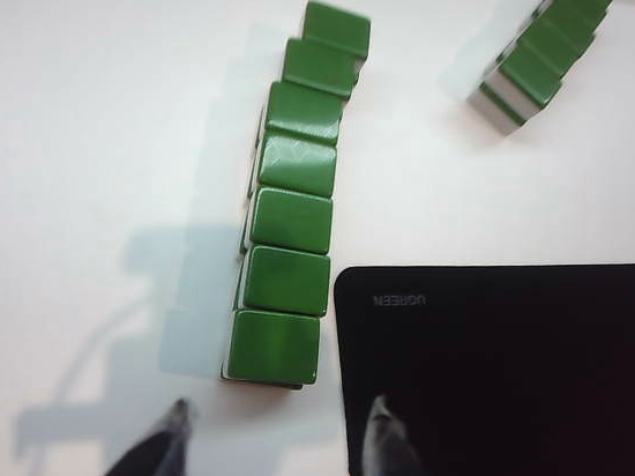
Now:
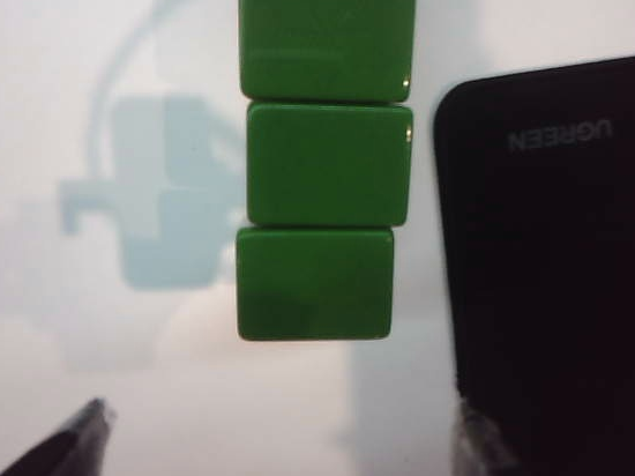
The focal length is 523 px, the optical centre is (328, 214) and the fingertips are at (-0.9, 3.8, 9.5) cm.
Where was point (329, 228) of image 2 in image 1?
[285, 313]
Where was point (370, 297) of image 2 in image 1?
[304, 356]
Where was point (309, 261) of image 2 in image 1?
[273, 330]
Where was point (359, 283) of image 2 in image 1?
[299, 346]
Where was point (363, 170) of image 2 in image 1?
[305, 283]
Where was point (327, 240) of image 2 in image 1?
[284, 318]
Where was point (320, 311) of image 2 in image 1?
[276, 360]
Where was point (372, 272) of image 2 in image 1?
[306, 340]
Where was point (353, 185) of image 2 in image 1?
[300, 290]
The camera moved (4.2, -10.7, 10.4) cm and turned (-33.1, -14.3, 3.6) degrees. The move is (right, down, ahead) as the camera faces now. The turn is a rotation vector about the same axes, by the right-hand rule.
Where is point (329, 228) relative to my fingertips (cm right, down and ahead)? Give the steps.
In image 1: (285, 313)
Lens distortion: small
Without the rotation = (285, 313) rotated by (33.1, 14.3, -3.6) degrees = (418, -5)
Shift in y = -5 − 228 = -233 px
Pixels from centre = -5 − 214 = -219 px
Depth = (focal length × move down − pixels from centre × move ahead) / shift = (523 × (-10.7) − (-219) × 10.4) / (-233) = (-5596.1 − (-2277.6)) / (-233) = -3318.5 / (-233) = 14.2 cm
Right of the camera = (x − centre x) × depth / focal length = (329 − 328) × 14.2 / 523 = 0.0 cm
Down from the camera = (y − centre y) × depth / focal length = (228 − 214) × 14.2 / 523 = 0.4 cm
From the fingertips = (right, down, depth) − fingertips = (0.0, 0.4, 14.2) − (-0.9, 3.8, 9.5) = (0.9, -3.4, 4.7) cm
Between the fingers? no
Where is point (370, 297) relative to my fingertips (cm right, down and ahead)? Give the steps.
In image 1: (304, 356)
Lens distortion: small
Without the rotation = (304, 356) rotated by (33.1, 14.3, -3.6) degrees = (440, 40)
Shift in y = 40 − 297 = -257 px
Pixels from centre = 40 − 214 = -174 px
Depth = (focal length × move down − pixels from centre × move ahead) / shift = (523 × (-10.7) − (-174) × 10.4) / (-257) = (-5596.1 − (-1809.6)) / (-257) = -3786.5 / (-257) = 14.7 cm
Right of the camera = (x − centre x) × depth / focal length = (370 − 328) × 14.7 / 523 = 1.2 cm
Down from the camera = (y − centre y) × depth / focal length = (297 − 214) × 14.7 / 523 = 2.3 cm
From the fingertips = (right, down, depth) − fingertips = (1.2, 2.3, 14.7) − (-0.9, 3.8, 9.5) = (2.1, -1.5, 5.2) cm
Between the fingers? no
